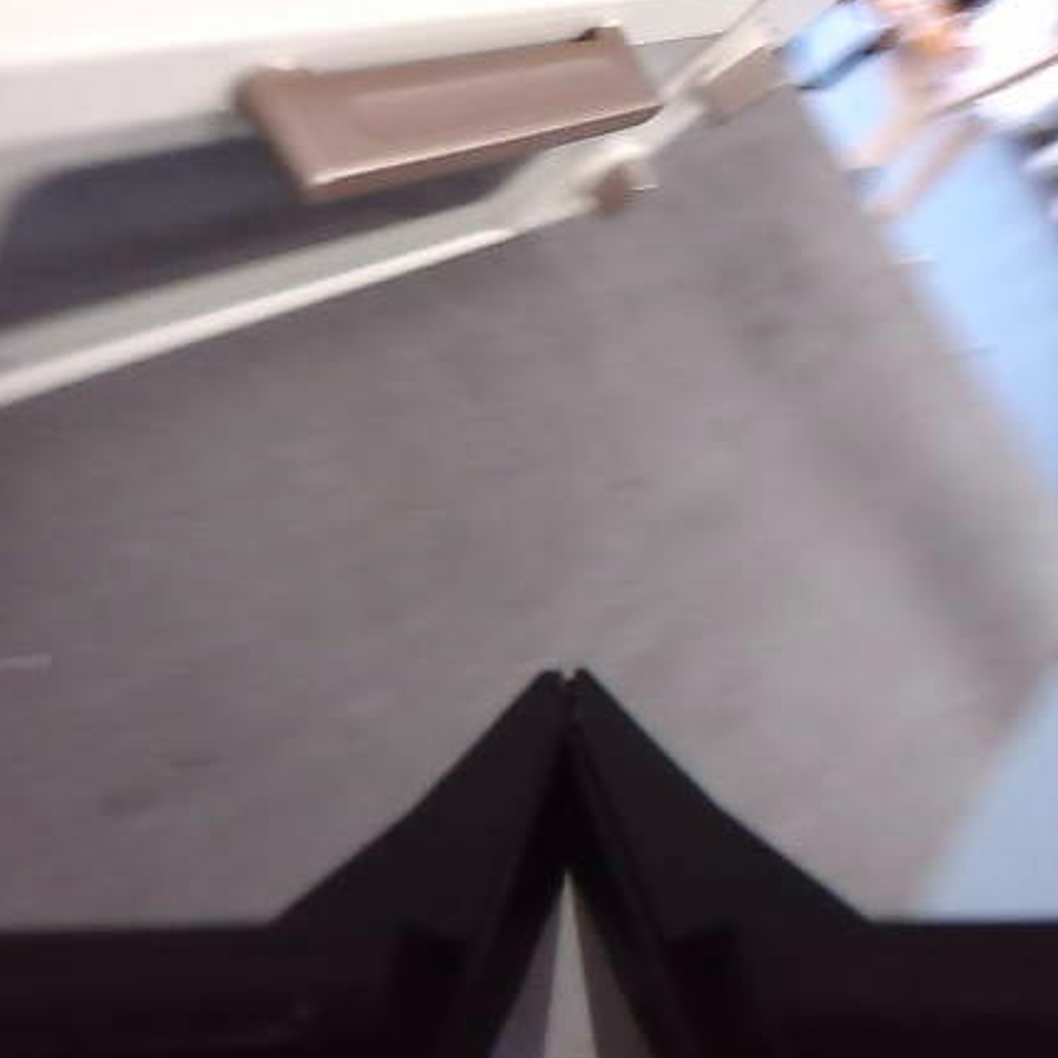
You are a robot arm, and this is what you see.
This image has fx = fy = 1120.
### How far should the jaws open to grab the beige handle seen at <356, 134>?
1.1 in

